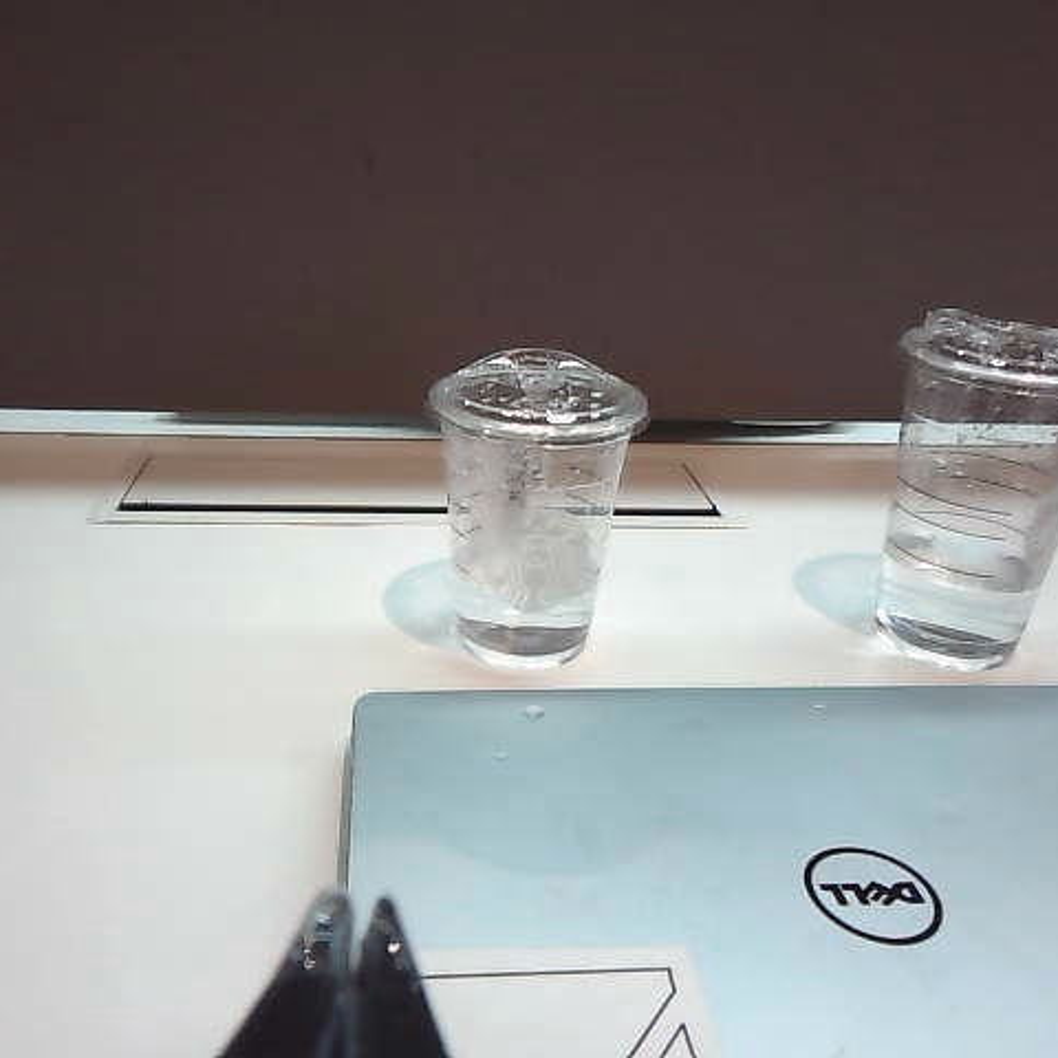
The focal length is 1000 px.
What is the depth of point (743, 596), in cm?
53.4
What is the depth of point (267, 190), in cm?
65.4
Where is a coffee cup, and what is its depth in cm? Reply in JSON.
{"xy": [538, 536], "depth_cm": 42.5}
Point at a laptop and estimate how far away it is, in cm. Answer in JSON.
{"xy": [770, 871], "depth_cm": 32.0}
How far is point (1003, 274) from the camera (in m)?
0.708
